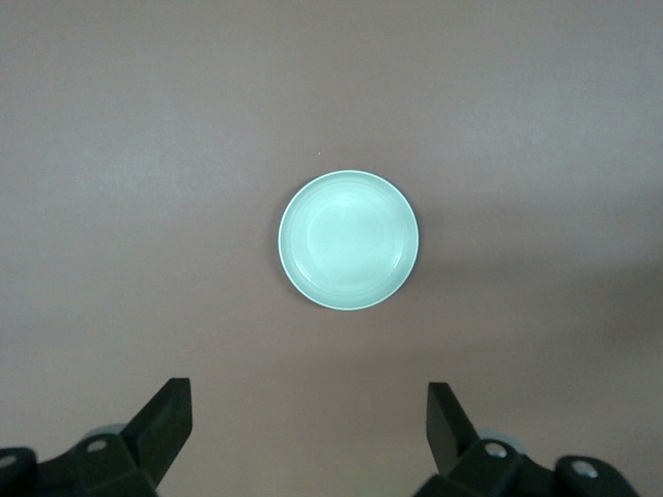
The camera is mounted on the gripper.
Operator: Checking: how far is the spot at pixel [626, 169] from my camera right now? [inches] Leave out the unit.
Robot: 20.5
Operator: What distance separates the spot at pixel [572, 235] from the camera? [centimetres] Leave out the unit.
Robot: 53.3
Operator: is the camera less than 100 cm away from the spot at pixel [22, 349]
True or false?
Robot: true
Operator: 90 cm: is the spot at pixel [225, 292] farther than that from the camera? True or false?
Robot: false
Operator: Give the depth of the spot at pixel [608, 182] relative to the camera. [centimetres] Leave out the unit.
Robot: 52.3
